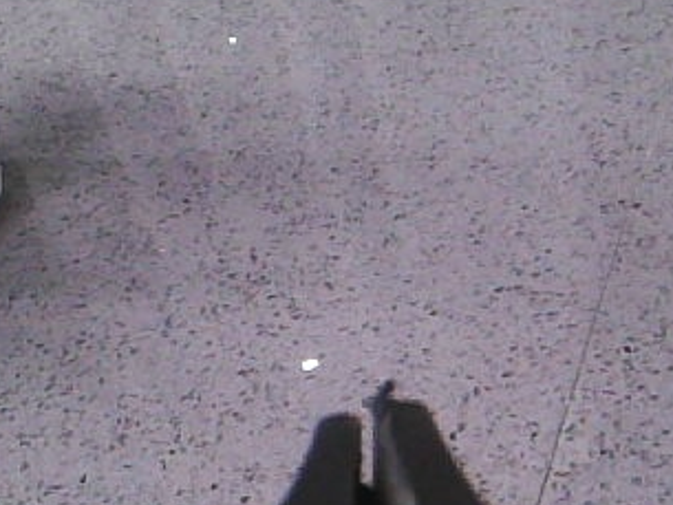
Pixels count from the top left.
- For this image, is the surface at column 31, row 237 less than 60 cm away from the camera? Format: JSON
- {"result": true}
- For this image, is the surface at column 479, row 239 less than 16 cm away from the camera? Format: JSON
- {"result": false}
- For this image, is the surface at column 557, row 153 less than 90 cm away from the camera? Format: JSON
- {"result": true}
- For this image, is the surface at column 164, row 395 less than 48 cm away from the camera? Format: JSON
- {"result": true}
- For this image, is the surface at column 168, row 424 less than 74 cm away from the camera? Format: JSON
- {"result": true}
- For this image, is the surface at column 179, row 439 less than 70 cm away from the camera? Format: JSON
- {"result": true}
